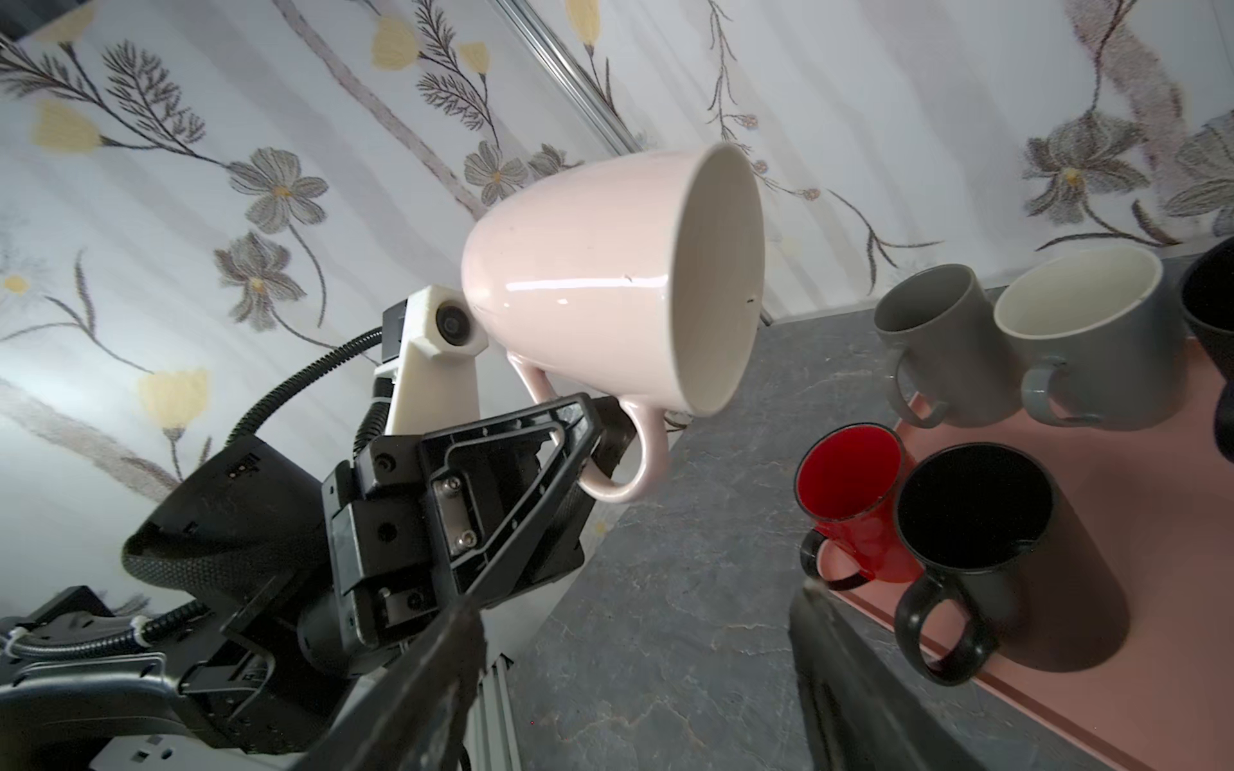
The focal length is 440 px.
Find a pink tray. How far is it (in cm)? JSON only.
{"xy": [1146, 710], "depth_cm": 21.5}
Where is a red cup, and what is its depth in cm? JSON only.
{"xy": [855, 469], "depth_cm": 37.7}
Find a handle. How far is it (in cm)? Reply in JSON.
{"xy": [598, 486], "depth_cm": 15.7}
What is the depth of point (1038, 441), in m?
0.337
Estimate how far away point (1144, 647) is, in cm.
22.8
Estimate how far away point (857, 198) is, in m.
0.578
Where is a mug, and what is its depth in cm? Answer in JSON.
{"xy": [614, 263], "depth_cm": 12.1}
